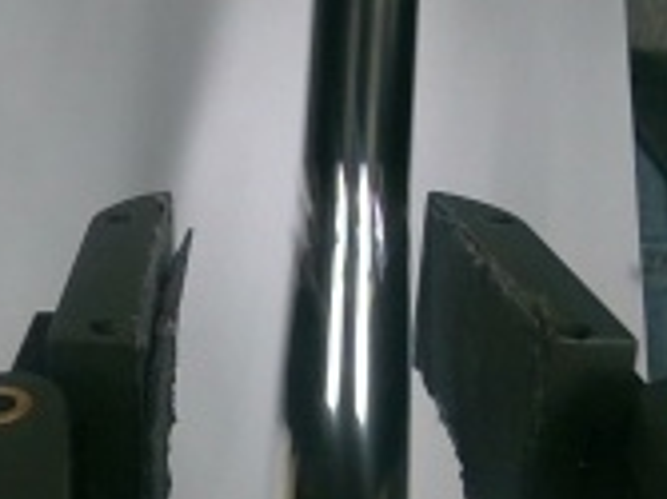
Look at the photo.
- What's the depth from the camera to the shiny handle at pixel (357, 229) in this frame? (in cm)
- 9.0 centimetres
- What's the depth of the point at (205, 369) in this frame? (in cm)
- 18.5 centimetres
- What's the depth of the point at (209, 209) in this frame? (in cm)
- 19.9 centimetres
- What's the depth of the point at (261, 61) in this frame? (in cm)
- 21.5 centimetres
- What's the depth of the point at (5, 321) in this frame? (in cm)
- 18.4 centimetres
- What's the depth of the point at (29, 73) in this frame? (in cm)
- 20.7 centimetres
